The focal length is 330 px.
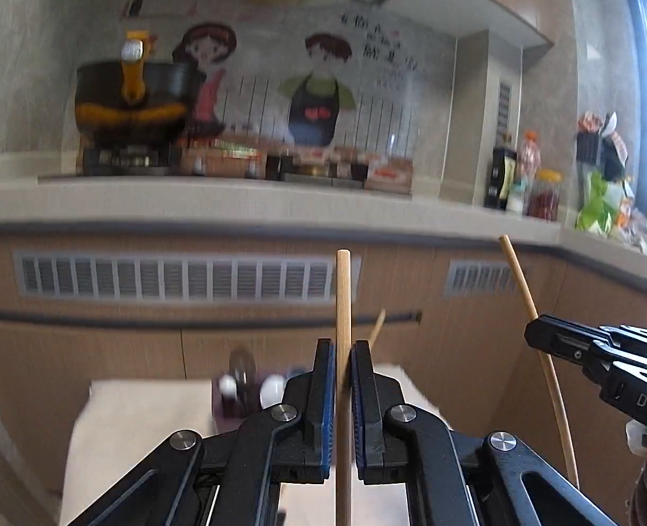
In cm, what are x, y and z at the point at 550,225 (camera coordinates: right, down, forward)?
(54.7, -9.2, 64.7)

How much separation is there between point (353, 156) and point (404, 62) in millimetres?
423

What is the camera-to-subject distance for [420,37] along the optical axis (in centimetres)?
98.4

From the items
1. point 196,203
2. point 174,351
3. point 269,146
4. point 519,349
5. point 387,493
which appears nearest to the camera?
point 387,493

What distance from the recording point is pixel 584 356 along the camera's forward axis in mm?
125

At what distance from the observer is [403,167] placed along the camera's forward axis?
3.687ft

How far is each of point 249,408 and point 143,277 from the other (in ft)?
0.80

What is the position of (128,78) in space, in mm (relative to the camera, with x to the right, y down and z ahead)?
(-306, -284, 379)

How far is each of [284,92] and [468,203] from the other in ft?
2.40

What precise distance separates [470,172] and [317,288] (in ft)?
2.70

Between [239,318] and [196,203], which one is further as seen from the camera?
[239,318]

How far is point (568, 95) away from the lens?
2.520 ft

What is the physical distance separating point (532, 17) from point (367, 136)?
0.79m

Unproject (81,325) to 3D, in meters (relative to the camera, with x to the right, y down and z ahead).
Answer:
(-0.401, 0.102, 0.423)

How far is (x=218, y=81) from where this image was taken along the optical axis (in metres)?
0.86

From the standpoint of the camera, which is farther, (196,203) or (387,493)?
(196,203)

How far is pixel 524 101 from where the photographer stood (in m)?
0.96

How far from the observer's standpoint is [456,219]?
0.55 m

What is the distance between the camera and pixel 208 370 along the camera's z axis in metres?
0.51

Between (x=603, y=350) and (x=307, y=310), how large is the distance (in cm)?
45.4

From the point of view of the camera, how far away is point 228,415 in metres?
0.36

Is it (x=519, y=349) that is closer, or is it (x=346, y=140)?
(x=519, y=349)

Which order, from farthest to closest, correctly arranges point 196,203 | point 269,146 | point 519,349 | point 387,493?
point 269,146
point 519,349
point 196,203
point 387,493
